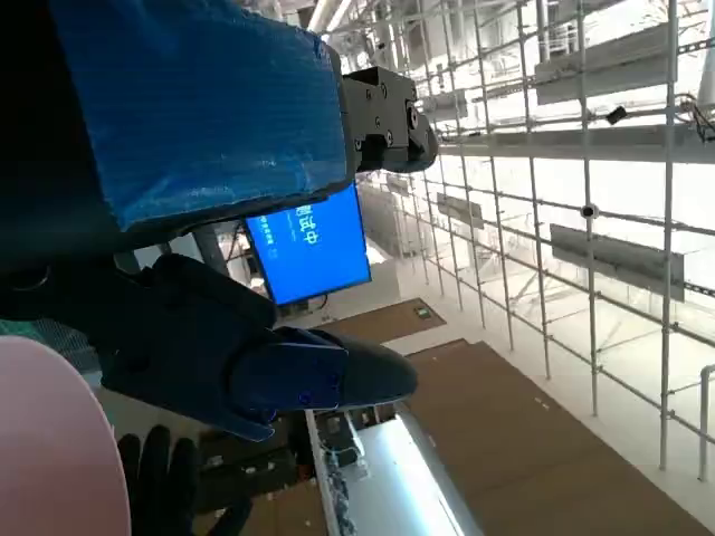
Q: I need to know which of the surface at (638, 209) and the surface at (381, 299) is farther from the camera.
A: the surface at (381, 299)
Q: Determine whether the surface at (394, 210) or the surface at (669, 158) is closer to the camera.
A: the surface at (669, 158)
Q: Give me the depth of the surface at (112, 468). I need it in centimetres. A rough figure will do.
A: 30 cm
Q: How much distance separates the camera from the surface at (661, 91)? I need it in centimetres. A rough figure will do.
A: 220 cm
